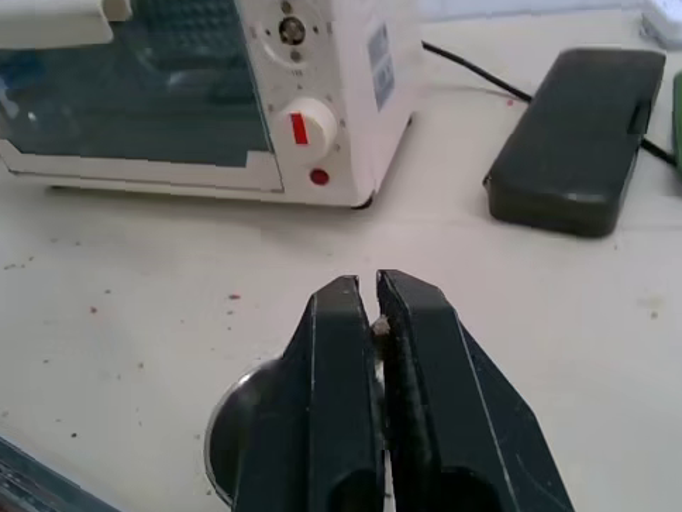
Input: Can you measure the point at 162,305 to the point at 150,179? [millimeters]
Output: 100
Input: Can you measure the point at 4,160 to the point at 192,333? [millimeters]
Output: 245
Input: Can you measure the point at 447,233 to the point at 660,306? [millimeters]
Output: 126
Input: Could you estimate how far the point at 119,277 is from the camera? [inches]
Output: 15
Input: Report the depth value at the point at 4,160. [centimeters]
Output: 44
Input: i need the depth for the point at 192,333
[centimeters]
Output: 32
